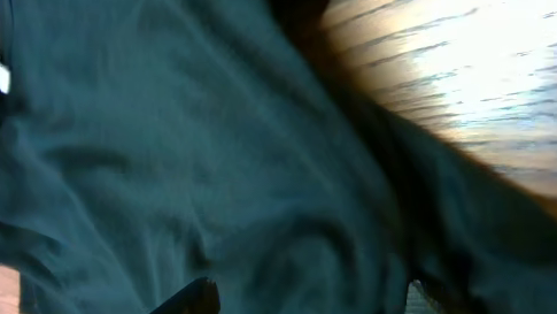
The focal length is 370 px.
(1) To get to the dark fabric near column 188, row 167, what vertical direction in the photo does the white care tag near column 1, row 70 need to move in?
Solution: down
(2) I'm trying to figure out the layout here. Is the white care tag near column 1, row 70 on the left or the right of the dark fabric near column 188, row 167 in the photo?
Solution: left
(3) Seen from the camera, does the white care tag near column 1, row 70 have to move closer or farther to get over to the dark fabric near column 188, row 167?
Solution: closer
